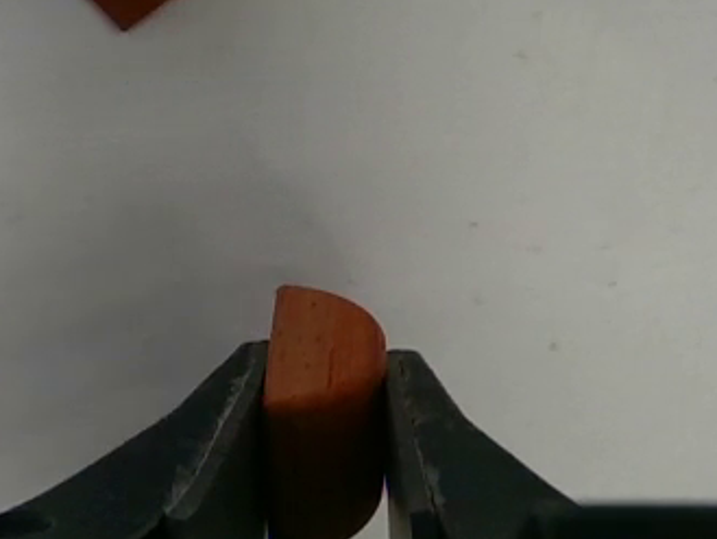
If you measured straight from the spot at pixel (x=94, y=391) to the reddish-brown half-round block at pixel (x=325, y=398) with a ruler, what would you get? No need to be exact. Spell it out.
six centimetres
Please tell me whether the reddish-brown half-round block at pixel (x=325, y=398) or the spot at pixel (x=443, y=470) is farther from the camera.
the reddish-brown half-round block at pixel (x=325, y=398)
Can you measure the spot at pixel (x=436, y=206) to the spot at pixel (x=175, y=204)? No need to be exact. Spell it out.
five centimetres
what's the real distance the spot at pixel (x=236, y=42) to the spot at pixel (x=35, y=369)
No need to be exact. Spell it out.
seven centimetres
